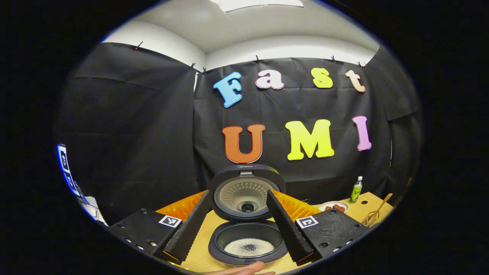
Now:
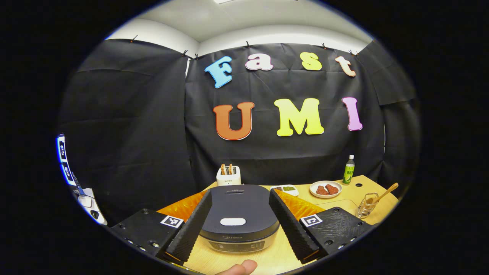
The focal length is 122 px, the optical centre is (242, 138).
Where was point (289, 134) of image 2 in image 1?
[299, 157]
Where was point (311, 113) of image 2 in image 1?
[322, 135]
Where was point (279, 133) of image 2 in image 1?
[289, 157]
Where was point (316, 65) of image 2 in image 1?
[327, 82]
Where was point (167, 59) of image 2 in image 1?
[174, 72]
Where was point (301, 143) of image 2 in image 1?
[311, 166]
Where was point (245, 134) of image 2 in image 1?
[255, 157]
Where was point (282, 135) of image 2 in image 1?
[292, 158]
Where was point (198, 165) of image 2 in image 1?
[205, 185]
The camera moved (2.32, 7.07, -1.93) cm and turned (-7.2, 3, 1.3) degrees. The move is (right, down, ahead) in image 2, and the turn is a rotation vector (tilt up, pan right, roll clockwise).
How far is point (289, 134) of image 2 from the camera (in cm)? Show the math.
In image 1: (299, 157)
Lens distortion: too large to triangulate
Depth by eye ≈ 77.6 cm
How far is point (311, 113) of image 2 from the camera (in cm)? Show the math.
In image 1: (322, 135)
Lens distortion: too large to triangulate
Depth by eye ≈ 73.5 cm
